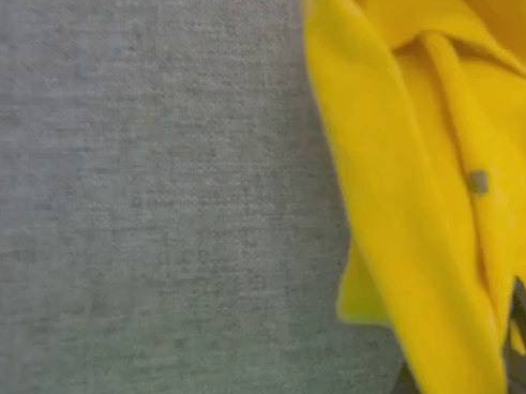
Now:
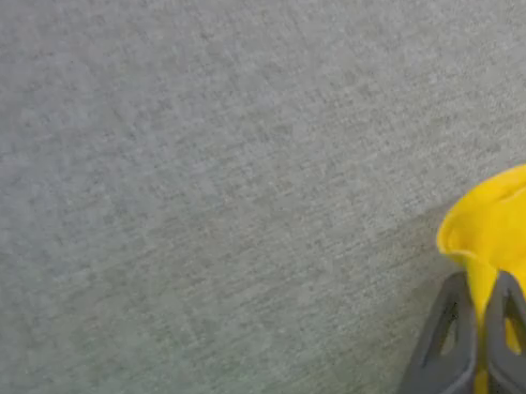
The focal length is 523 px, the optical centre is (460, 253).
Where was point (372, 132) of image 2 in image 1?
out of view
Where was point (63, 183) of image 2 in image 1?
out of view
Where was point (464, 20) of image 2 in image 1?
out of view
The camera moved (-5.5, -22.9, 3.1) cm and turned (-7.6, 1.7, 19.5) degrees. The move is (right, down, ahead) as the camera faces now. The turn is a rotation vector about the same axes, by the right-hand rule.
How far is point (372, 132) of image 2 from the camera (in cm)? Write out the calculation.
In image 1: out of view, so can't triangulate
Estimated depth: about 12.1 cm
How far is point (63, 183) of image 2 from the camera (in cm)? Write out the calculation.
In image 1: out of view, so can't triangulate
Estimated depth: about 10.1 cm
